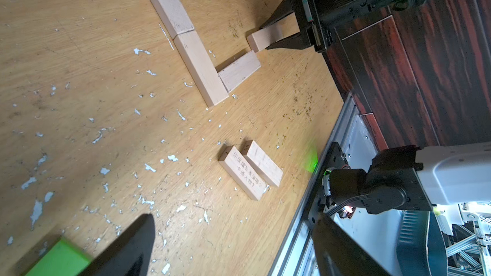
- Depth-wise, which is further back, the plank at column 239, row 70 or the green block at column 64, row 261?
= plank
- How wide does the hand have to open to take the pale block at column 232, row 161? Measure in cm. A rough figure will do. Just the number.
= 3
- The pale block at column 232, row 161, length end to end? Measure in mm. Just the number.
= 79
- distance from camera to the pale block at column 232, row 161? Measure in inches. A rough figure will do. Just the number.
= 9
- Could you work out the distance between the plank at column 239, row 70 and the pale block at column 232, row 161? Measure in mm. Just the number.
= 123
